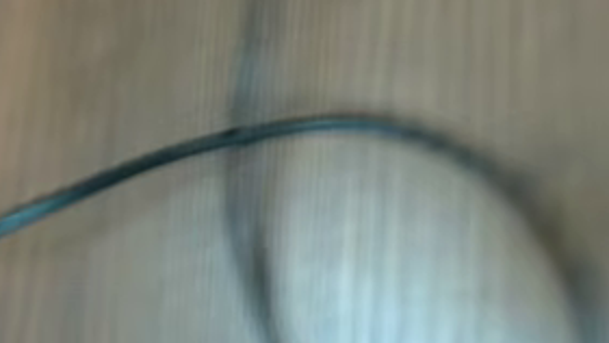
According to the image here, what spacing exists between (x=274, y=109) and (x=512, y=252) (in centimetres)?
9.1

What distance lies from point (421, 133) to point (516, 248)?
4.6cm

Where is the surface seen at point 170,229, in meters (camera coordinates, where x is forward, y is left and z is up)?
(0.251, 0.047, -0.020)

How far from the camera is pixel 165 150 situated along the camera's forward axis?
25.2 cm

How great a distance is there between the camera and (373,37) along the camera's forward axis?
0.751 feet

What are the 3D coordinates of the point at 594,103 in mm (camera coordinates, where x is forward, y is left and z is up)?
(208, -87, 21)

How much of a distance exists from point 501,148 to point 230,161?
91 mm

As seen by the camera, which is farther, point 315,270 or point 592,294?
point 315,270

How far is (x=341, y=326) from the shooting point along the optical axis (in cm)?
23.3

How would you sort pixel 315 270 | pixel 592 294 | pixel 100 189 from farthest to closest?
pixel 100 189, pixel 315 270, pixel 592 294

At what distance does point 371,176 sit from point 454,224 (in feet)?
0.100

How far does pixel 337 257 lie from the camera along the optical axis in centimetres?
23.3

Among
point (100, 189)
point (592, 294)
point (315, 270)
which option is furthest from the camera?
point (100, 189)

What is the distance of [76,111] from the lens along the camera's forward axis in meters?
0.263

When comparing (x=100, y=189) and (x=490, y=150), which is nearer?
(x=490, y=150)

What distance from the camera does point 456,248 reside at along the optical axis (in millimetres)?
221

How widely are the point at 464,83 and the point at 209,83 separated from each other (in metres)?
0.088

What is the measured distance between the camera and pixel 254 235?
0.242m

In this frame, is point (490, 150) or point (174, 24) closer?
point (490, 150)

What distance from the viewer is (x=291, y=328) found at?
0.781ft

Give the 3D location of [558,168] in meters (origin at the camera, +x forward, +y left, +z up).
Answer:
(0.211, -0.077, 0.001)

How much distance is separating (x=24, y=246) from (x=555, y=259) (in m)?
0.191

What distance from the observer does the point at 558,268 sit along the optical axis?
21.1 cm
